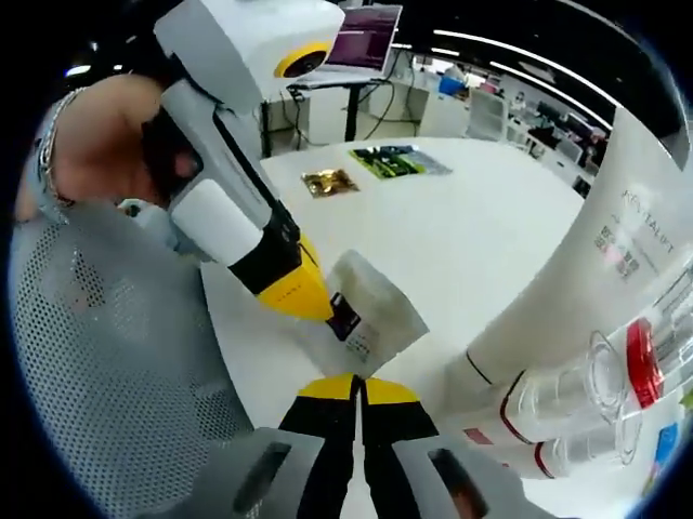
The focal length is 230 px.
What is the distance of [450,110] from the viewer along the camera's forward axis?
197.6cm

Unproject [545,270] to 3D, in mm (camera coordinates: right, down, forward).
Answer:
(76, 0, 73)

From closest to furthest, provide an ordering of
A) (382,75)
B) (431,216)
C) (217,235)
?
(217,235)
(431,216)
(382,75)

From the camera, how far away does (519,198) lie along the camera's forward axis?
0.364 metres

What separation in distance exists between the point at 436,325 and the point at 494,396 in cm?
10.1

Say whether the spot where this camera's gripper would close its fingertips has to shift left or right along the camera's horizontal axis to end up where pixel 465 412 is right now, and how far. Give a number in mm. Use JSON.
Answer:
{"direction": "right", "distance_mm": 40}

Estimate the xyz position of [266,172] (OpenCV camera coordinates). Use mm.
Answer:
(-143, -151, 305)

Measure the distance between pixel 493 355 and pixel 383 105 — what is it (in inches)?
145.79

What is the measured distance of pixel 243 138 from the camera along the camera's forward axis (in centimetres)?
9.7

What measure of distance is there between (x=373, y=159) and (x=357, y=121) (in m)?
3.101

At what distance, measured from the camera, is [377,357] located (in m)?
0.118

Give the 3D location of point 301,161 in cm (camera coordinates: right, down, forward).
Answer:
(-9.6, -17.7, 33.1)

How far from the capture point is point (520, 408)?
5.5 centimetres

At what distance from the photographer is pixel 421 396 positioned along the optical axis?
5.49 inches

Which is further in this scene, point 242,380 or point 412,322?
point 242,380

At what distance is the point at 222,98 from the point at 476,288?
9.52 inches

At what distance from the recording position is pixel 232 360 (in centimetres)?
13.9

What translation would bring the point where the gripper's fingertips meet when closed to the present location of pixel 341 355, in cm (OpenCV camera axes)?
(-2.5, 0.4, 2.6)

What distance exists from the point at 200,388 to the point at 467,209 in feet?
1.191

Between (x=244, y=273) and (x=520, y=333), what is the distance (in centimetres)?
12.1

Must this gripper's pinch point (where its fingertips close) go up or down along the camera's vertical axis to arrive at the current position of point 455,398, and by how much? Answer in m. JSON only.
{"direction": "down", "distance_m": 0.037}

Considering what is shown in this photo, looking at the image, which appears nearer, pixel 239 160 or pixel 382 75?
pixel 239 160

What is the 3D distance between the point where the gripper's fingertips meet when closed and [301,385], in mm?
56

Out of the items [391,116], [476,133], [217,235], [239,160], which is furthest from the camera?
[391,116]

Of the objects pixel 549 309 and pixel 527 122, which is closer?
pixel 549 309

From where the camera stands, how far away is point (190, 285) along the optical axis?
0.170 metres

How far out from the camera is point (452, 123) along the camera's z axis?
81.10 inches
